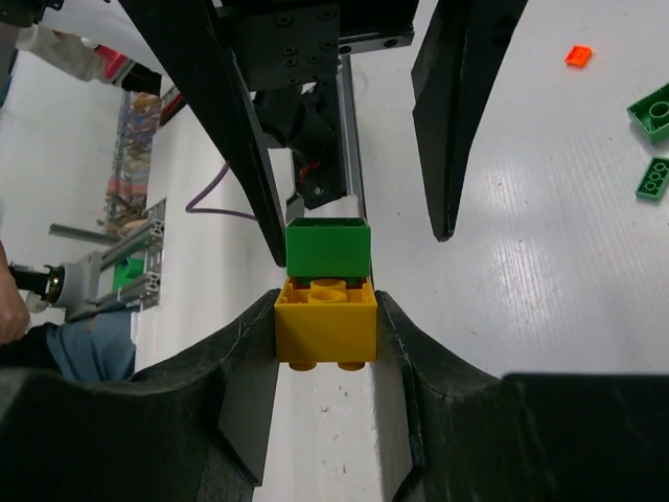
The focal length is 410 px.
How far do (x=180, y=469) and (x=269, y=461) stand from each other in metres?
0.539

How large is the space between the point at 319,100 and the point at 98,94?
2243 mm

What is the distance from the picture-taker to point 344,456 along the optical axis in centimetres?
45.2

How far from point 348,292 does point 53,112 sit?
8.467 feet

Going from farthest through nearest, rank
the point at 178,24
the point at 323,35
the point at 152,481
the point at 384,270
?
the point at 384,270, the point at 323,35, the point at 178,24, the point at 152,481

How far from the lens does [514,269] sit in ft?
1.247

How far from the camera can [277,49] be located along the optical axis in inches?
5.86

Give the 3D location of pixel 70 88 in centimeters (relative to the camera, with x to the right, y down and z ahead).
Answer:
(-147.4, -87.0, 219.9)

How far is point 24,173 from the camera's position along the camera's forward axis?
1952mm

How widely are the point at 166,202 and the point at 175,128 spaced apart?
18.9cm

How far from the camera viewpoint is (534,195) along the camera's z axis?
383 mm

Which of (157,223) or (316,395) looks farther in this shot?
(157,223)

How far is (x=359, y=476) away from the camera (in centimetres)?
43.3

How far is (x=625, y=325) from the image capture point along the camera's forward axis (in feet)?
1.034

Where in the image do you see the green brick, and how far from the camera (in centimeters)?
(328,249), 15.3 centimeters

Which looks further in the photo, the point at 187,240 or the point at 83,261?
the point at 83,261

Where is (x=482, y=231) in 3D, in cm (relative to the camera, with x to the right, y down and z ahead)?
(13.9, -1.7, 40.9)

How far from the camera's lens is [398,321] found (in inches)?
4.33
